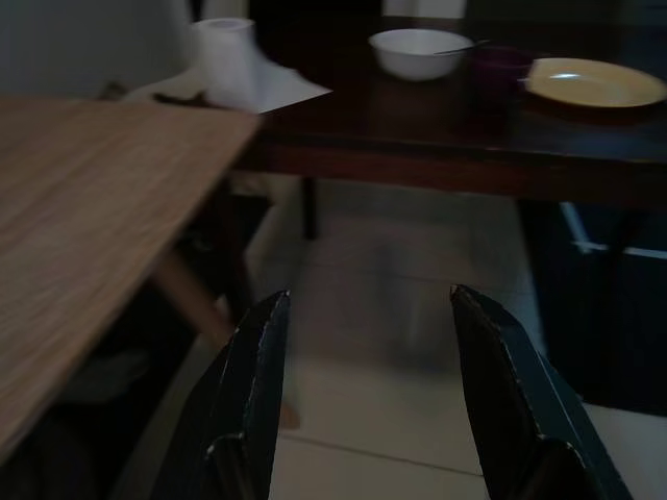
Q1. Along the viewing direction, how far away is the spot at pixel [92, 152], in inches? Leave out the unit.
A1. 19.7

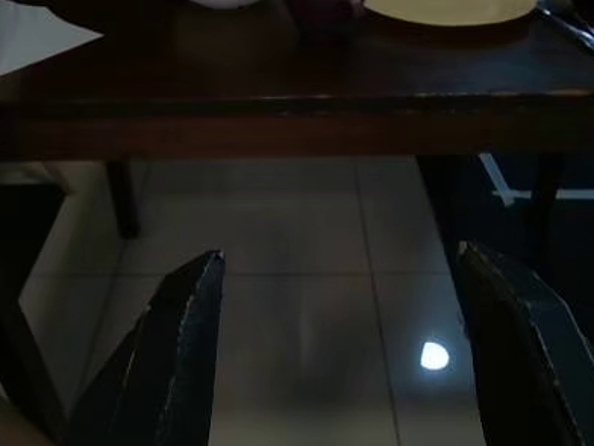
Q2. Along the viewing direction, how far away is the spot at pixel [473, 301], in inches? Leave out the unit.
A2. 4.1

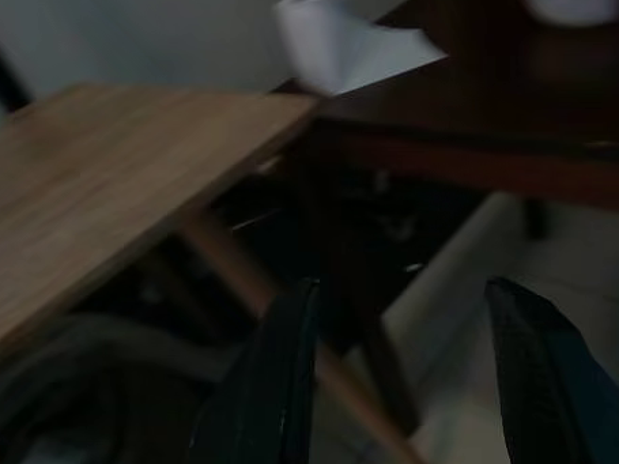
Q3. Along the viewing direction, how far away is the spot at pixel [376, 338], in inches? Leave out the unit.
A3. 32.2

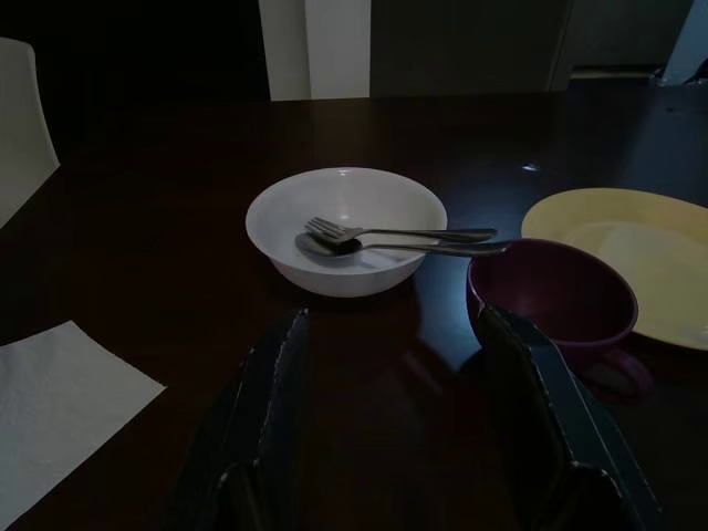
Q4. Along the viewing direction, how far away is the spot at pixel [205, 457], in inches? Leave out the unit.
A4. 2.6

